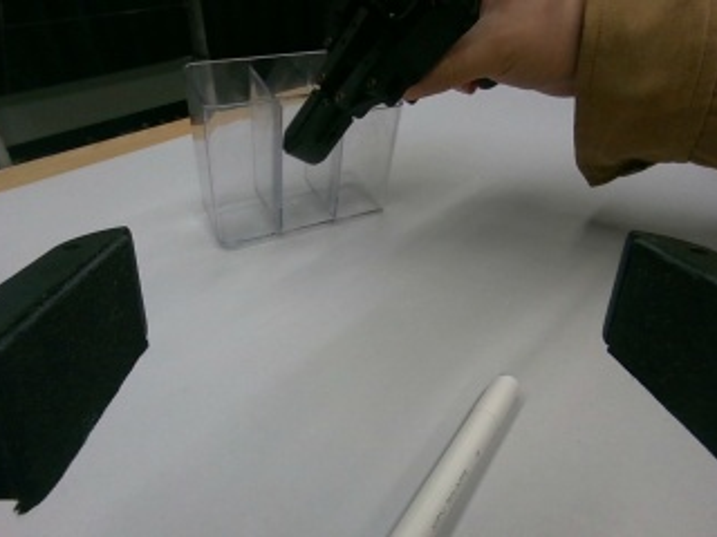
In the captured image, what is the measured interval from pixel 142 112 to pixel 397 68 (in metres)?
1.749

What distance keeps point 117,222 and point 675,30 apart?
37.9cm

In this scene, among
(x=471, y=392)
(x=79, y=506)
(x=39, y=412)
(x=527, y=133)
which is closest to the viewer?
(x=39, y=412)

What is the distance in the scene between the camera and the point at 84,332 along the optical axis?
6.9cm

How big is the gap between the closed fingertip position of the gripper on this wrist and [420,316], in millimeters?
176

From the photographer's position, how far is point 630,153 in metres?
0.310

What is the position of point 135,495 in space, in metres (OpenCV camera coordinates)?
(-0.090, 0.092, 0.192)

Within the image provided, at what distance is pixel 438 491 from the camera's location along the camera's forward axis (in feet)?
0.607

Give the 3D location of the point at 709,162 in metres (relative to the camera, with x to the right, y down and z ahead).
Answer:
(0.214, -0.065, 0.304)

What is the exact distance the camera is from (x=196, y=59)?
178.2 cm

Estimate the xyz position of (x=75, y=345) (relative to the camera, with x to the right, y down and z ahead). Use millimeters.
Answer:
(-40, 11, 67)

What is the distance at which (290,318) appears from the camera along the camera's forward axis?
0.917ft

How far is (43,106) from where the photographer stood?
1.512 m

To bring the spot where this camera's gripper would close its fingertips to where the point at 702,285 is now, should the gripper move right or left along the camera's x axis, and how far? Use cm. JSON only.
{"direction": "right", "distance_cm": 4.5}

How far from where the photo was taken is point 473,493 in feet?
0.648

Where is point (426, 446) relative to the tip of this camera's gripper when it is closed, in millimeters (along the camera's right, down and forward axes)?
(25, 76, 103)

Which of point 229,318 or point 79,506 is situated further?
point 229,318

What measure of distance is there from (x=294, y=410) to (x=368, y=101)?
0.169 m

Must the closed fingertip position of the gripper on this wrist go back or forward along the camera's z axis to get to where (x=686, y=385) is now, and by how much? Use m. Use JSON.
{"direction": "back", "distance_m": 0.035}

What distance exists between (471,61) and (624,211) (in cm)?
19.3

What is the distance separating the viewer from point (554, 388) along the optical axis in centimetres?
24.2

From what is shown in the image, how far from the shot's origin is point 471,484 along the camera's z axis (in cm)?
20.0

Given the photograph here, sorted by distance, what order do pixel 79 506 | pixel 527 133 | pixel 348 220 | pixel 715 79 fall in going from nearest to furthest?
pixel 79 506, pixel 715 79, pixel 348 220, pixel 527 133

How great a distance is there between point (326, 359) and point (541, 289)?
14.3cm

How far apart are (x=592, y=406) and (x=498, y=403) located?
0.164 feet

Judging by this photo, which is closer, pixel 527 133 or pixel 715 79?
pixel 715 79

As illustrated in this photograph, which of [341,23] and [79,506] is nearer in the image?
[79,506]
